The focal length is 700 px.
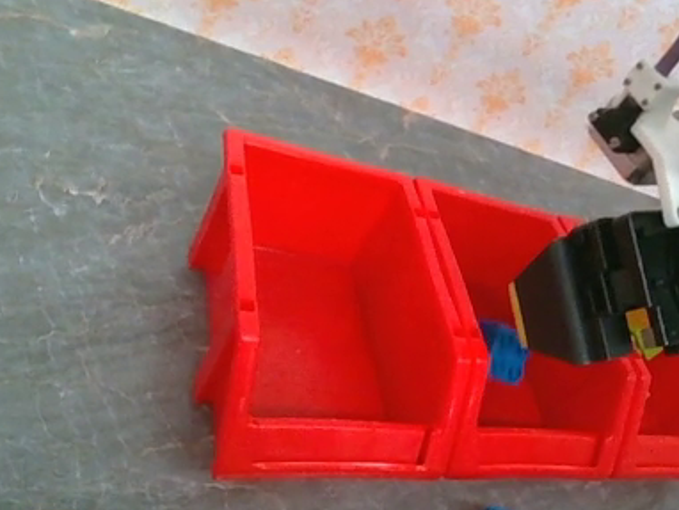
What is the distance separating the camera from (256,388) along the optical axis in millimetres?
377

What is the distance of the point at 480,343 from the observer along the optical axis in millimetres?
357

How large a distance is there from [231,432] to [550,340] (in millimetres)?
152

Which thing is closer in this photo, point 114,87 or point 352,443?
point 352,443

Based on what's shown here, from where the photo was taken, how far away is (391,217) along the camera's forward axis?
1.427ft

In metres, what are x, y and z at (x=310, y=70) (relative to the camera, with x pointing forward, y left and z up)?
(0.643, 0.025, 0.165)

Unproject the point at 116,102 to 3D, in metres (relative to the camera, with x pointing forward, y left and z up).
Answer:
(0.495, 0.149, 0.102)

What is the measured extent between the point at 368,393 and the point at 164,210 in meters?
0.169

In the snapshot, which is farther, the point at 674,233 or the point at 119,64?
the point at 119,64

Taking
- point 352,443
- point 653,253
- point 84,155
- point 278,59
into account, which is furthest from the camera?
point 278,59

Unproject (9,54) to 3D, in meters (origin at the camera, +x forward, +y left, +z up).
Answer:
(0.484, 0.212, 0.129)

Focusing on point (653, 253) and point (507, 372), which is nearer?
point (653, 253)

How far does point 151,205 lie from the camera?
0.443 meters

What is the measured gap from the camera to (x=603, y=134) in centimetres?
32.9

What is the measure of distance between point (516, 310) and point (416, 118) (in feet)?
1.164

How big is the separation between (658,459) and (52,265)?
0.373 m

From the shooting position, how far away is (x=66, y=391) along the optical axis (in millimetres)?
338

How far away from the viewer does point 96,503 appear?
0.308 meters

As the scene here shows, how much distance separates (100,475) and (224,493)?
56 mm

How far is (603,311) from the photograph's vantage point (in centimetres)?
30.2

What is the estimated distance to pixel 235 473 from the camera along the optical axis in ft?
1.025

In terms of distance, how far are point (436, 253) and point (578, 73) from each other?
0.396 meters

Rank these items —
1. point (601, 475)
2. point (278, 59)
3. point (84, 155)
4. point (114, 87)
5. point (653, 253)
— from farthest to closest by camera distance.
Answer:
point (278, 59) → point (114, 87) → point (84, 155) → point (601, 475) → point (653, 253)
